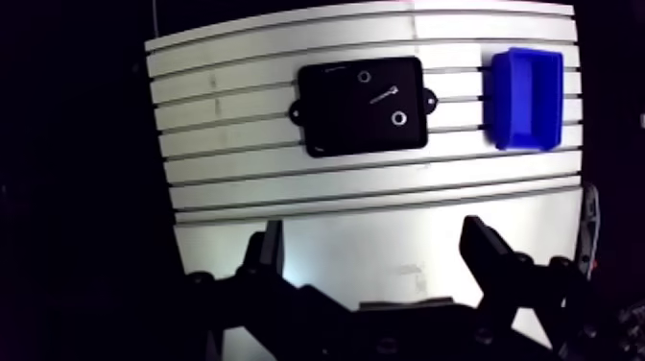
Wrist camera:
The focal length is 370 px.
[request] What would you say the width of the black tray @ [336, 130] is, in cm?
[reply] 14.9 centimeters
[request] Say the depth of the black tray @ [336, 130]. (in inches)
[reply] 23.4 inches
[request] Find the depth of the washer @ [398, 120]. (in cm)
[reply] 58.2 centimeters
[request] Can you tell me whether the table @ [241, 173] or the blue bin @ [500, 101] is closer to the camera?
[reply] the blue bin
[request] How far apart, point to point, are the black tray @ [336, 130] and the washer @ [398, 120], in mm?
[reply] 103 millimeters
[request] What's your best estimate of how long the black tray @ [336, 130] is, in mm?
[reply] 246 millimeters
